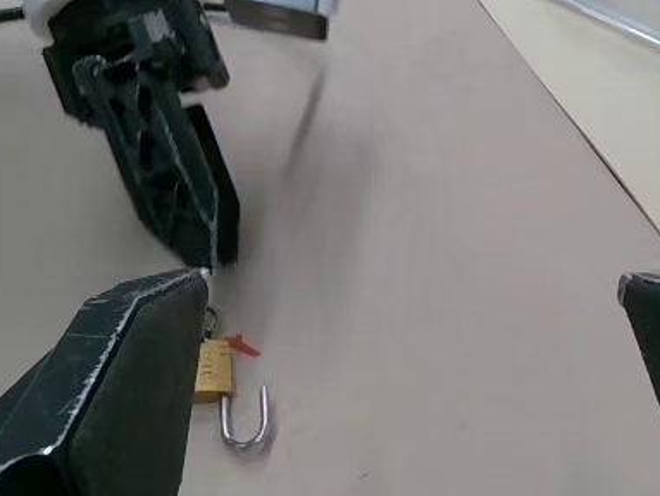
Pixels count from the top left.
Q: how about the point at 579,93, is it farther than 50 centimetres from the camera
Answer yes or no.
A: no
Q: Identify whichever of the point at 336,403 and the point at 469,133 lies farther from the camera.
A: point at 469,133
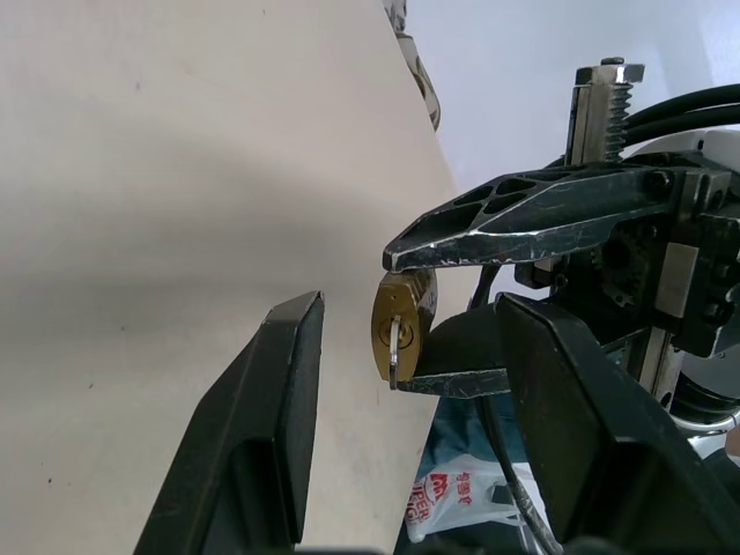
Q: how about the point at 577,393, is it farther than 10 centimetres from the camera
Answer yes or no.
A: no
Q: Identify whichever of the point at 294,380 and the point at 82,431 lies farther from the camera.
A: point at 82,431
